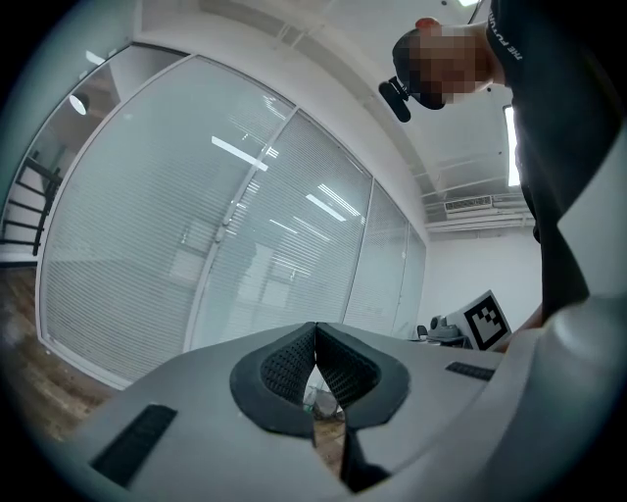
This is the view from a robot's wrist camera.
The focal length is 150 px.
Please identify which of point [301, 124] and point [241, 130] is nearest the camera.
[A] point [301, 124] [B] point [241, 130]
B
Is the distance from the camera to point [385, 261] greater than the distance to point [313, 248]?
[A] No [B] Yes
B
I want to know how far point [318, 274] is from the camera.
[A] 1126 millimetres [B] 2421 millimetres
A
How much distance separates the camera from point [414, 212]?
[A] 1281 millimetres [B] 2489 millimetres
B
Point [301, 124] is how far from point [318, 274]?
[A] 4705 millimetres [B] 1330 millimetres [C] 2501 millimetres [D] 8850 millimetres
B
